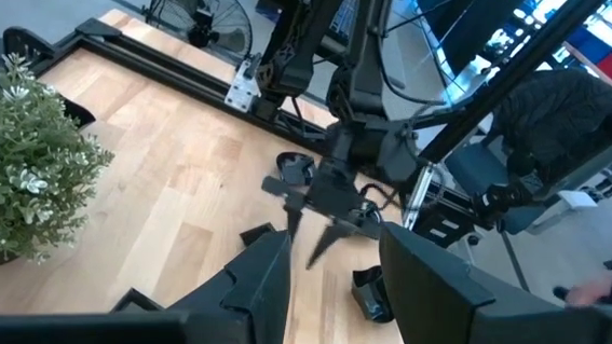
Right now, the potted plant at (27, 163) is 12 inches from the gripper tips.
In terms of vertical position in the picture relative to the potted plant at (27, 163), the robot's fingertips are further down.
